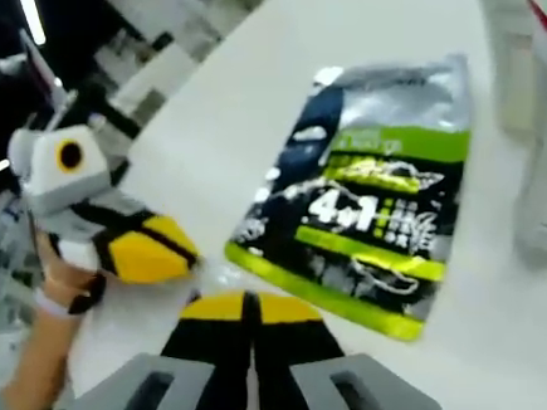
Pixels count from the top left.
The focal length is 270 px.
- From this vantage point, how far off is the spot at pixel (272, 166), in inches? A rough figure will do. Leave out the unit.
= 7
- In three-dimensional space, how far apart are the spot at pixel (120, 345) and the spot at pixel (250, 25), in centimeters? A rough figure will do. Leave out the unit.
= 57
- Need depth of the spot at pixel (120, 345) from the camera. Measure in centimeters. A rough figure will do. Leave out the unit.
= 17
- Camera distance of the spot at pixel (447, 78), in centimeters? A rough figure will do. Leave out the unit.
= 12
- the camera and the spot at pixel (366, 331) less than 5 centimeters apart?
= nope
